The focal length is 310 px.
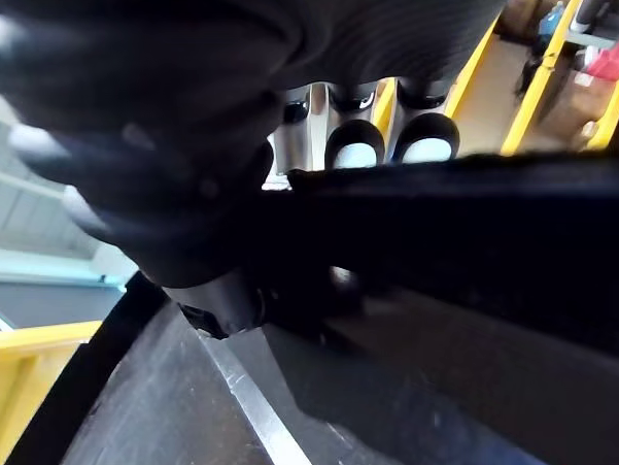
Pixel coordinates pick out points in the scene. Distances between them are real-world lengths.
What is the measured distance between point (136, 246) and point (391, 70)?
0.07 metres

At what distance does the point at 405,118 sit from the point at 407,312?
7.8 centimetres

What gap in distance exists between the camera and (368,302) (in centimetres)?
9.8

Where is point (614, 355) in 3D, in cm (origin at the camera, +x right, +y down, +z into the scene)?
(6.6, 2.6, 6.8)

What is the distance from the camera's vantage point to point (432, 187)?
7.4 centimetres

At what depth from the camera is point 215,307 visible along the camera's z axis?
0.09 meters

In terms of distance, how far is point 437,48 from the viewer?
0.07 m

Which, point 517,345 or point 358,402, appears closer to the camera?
point 517,345

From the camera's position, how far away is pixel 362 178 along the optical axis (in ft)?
0.26

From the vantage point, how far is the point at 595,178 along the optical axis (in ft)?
0.22

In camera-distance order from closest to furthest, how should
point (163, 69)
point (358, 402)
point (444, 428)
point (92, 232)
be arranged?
point (163, 69) → point (92, 232) → point (444, 428) → point (358, 402)

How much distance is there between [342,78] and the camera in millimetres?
74

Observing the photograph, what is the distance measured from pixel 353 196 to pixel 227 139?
0.121 ft

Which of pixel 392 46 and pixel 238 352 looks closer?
pixel 392 46

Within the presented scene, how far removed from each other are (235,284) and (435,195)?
5.9 cm

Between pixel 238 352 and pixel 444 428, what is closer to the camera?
pixel 444 428

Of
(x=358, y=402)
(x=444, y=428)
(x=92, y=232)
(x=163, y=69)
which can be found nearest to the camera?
(x=163, y=69)

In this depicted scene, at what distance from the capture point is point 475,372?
8.3cm

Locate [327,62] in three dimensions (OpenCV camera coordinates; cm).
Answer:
(0.4, -3.6, 6.8)

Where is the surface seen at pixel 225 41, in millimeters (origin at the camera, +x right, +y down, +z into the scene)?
(-12, -26, 43)

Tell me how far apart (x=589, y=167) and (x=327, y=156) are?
0.09 meters

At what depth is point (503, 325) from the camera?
80mm

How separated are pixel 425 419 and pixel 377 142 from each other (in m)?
0.10
